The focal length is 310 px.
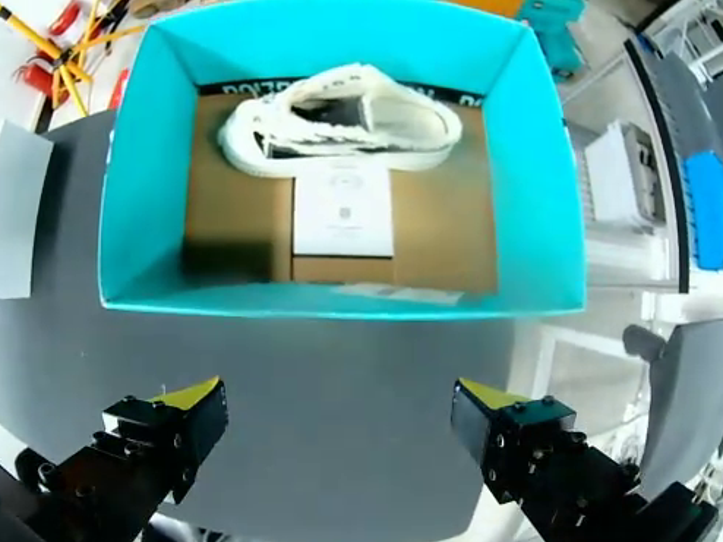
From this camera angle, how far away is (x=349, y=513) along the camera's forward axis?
344 millimetres

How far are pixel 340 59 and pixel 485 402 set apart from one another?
13.73 inches

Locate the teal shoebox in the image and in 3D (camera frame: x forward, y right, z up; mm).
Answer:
(152, 179), at (253, -209, 95)

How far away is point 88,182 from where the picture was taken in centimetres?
32.6

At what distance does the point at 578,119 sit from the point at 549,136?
4.620 feet

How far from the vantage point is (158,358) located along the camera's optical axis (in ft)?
1.091

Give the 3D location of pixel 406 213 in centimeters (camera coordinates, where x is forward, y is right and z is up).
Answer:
(35.8, 5.3, 6.8)

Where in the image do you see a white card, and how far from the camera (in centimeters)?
(344, 213), 35.4 centimeters

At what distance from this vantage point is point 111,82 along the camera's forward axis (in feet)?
3.287

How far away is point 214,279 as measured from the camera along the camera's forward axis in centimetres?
33.7

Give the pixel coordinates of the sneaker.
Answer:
[341,120]

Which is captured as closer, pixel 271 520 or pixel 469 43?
pixel 469 43

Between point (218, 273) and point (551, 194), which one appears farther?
point (218, 273)

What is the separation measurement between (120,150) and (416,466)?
493 mm

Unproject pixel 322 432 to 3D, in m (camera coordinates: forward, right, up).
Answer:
(0.346, -0.046, -0.201)

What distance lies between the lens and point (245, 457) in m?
0.336

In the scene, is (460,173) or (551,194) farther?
(460,173)

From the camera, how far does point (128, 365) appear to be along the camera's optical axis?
327mm

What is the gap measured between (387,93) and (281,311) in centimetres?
24.0

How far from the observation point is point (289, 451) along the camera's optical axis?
0.342m
